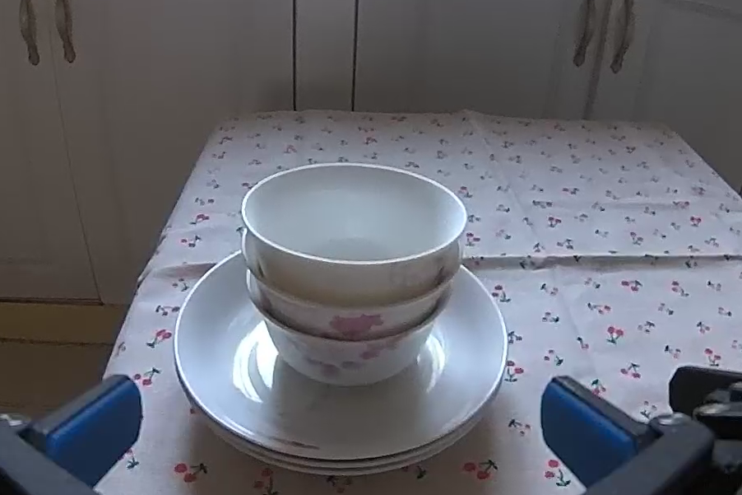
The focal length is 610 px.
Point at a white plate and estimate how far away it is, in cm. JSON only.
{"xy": [232, 372], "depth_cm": 32.9}
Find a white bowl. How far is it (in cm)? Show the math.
Pixel: (323, 320)
Edges: (252, 302), (435, 311)
Apparent span = √((435 − 252)² + (311 − 302)²) = 183 px
Real span ≈ 8.8 cm
Depth = focal length × real span ÷ apparent span = 610 × 8.8 ÷ 183 = 29.3 cm
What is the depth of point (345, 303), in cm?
26.8
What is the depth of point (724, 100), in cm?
90.5
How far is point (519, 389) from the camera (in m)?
0.348
